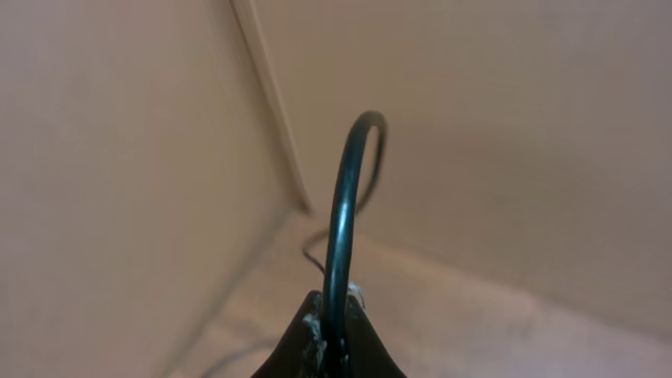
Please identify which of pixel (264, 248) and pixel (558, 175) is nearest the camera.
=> pixel (558, 175)
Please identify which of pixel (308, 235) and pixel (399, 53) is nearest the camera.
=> pixel (399, 53)
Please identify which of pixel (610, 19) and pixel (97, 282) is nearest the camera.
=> pixel (610, 19)
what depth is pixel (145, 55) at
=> approx. 16.6 in
